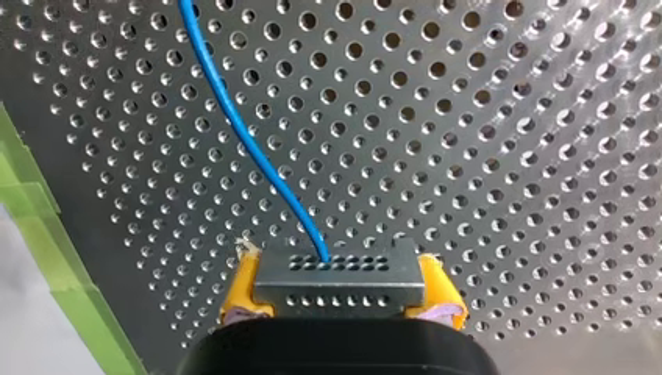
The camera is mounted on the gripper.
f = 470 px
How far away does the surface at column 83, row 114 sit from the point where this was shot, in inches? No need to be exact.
11 inches

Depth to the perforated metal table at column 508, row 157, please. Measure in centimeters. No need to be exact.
26 centimeters

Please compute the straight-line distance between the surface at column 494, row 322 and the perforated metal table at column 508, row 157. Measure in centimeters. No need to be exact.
12 centimeters

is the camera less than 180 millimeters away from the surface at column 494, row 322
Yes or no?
No

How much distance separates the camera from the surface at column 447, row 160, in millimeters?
270 millimeters

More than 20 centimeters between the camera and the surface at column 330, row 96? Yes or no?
Yes

